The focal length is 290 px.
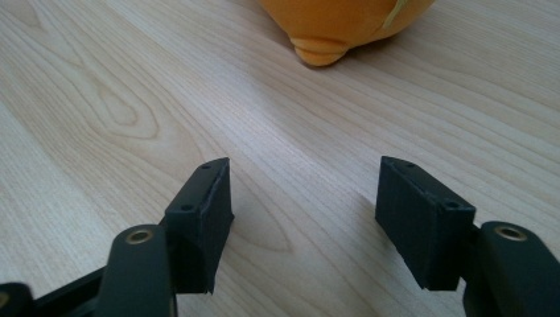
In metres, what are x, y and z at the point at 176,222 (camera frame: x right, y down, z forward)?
(-0.023, 0.014, 0.063)

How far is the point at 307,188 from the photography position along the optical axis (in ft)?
0.380

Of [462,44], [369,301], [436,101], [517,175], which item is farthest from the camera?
[462,44]

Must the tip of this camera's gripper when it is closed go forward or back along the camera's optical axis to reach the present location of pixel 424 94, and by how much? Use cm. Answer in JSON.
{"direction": "forward", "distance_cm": 3.0}

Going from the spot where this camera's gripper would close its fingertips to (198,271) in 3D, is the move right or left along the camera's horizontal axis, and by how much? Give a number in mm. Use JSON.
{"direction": "left", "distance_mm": 27}

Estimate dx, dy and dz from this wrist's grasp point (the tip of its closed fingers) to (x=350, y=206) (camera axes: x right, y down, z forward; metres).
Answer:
(0.019, 0.012, -0.001)

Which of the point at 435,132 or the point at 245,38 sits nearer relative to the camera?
the point at 435,132

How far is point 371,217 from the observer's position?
0.110 metres

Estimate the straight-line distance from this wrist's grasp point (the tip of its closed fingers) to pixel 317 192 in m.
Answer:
0.010

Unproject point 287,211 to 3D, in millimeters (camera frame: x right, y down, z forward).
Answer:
(3, 21, 111)

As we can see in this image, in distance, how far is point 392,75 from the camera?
14.9 centimetres

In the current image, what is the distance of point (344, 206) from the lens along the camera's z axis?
0.112 meters

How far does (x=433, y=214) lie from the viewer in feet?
0.211

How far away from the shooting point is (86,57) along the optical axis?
15.8 cm

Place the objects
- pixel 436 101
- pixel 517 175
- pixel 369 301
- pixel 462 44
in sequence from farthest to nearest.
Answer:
pixel 462 44
pixel 436 101
pixel 517 175
pixel 369 301

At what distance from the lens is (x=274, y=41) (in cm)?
16.4

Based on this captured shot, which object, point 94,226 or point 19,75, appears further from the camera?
point 19,75

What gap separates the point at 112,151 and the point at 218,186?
0.075m

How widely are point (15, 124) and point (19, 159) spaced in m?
0.021

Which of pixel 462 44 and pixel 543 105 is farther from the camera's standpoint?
pixel 462 44

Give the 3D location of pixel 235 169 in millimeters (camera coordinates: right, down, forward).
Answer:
(-18, 5, 121)

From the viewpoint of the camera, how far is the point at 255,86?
14.5 cm

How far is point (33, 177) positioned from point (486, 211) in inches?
7.21

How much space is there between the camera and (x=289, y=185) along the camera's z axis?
11.6cm

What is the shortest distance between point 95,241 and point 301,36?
0.124 metres

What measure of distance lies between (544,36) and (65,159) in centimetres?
25.9

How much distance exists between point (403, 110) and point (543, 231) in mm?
71
